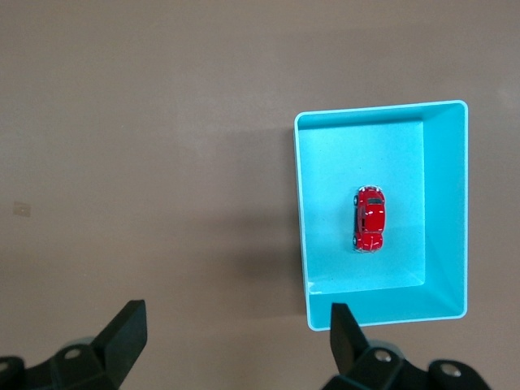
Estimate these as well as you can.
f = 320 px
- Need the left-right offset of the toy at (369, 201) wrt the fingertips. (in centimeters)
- Measured left/right from the fingertips, the toy at (369, 201) sits 18.7 cm to the right.
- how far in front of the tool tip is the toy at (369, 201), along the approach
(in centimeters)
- Moving straight along its axis, the tool tip reaches the level of the toy at (369, 201) after 34.5 cm.
